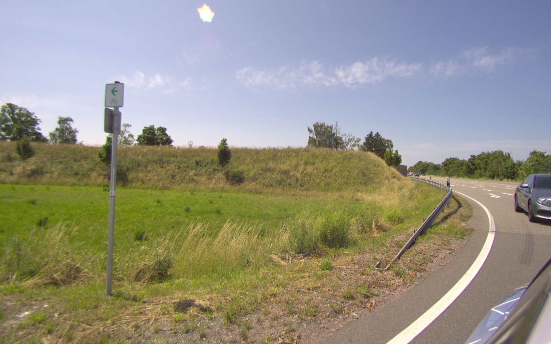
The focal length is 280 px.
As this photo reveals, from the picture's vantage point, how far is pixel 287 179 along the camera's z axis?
40.4 m

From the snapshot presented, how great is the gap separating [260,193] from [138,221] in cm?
2221

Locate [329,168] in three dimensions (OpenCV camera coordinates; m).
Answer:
(8.89, -0.05, 43.94)

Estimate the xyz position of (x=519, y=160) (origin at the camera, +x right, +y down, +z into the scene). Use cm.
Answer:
(6450, -214, 7410)

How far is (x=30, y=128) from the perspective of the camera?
56492 mm

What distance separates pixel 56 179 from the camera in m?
38.7

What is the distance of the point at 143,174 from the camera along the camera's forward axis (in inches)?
1579

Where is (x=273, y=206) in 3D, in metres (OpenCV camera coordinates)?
(0.18, 3.14, 24.33)

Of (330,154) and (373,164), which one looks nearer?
(330,154)

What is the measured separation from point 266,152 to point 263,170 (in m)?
5.00

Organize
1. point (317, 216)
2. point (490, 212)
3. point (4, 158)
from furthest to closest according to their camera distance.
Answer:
point (4, 158), point (317, 216), point (490, 212)

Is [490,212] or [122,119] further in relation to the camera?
[490,212]

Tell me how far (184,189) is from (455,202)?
30784 millimetres

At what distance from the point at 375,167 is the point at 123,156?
4099 centimetres

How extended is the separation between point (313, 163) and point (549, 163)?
50.7 metres

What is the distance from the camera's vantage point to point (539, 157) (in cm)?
5965

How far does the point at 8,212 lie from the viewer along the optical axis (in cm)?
1693

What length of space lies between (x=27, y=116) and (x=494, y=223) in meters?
73.5

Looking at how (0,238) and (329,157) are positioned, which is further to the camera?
(329,157)

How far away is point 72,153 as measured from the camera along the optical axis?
4406 centimetres

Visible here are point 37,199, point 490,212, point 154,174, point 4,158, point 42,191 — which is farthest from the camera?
point 4,158

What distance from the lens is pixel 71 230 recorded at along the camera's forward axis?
12606mm

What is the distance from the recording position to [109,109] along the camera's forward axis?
3.62 metres
